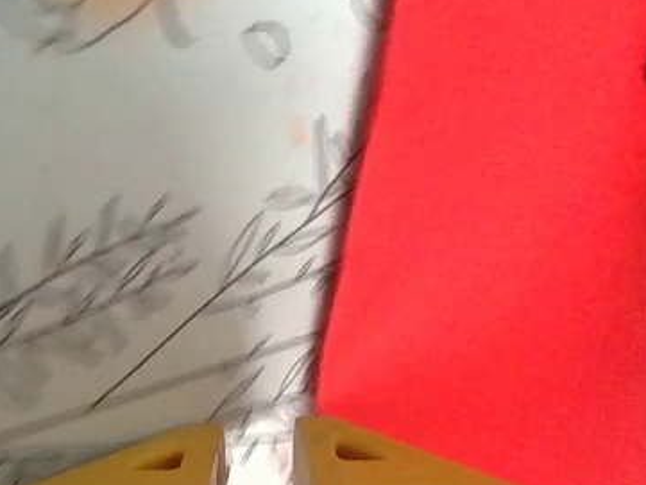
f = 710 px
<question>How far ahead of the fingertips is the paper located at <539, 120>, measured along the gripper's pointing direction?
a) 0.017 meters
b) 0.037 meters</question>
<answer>b</answer>
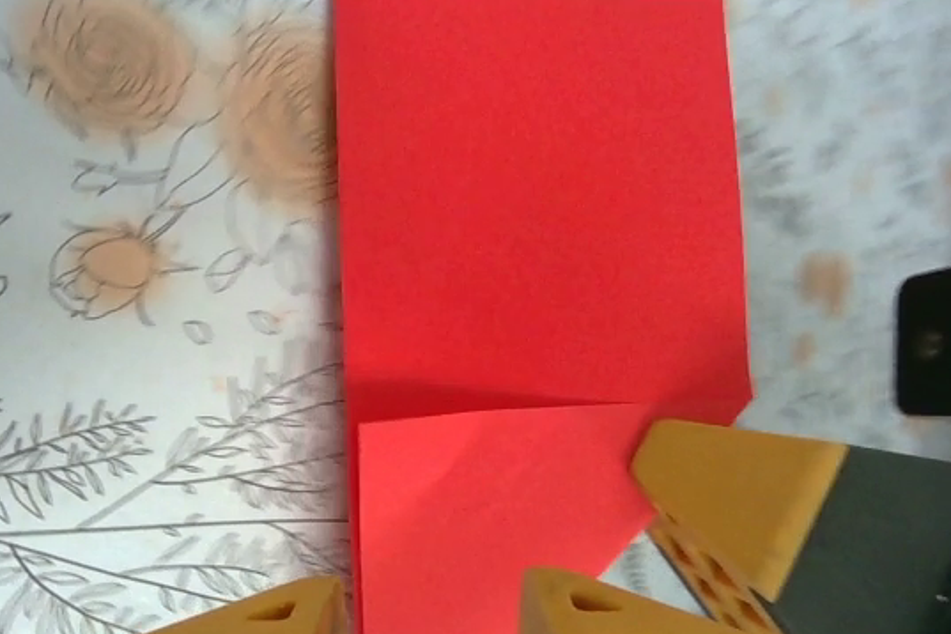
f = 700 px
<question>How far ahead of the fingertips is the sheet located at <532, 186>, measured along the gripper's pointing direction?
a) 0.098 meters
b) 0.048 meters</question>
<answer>a</answer>
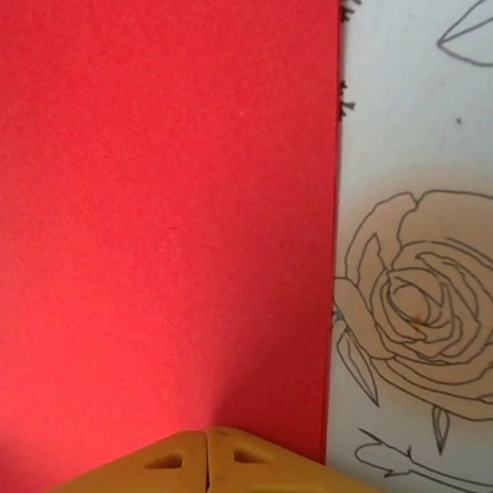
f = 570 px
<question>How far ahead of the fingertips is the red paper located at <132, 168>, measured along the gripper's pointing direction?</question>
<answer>0.019 meters</answer>
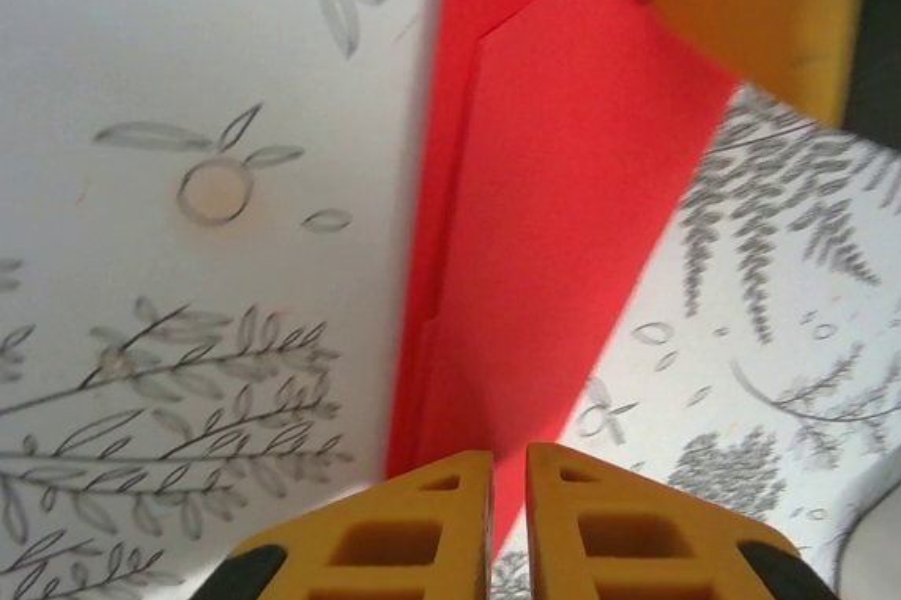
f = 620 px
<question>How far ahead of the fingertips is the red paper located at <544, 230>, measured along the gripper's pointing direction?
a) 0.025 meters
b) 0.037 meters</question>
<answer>a</answer>
